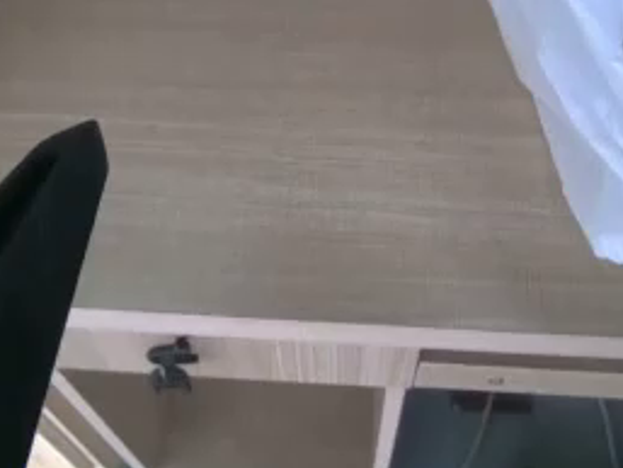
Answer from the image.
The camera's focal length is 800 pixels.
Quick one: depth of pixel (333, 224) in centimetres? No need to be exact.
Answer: Looks like 45 cm.
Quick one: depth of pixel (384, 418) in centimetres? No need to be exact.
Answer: Looks like 67 cm.
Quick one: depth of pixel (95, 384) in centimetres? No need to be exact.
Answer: Looks like 70 cm.
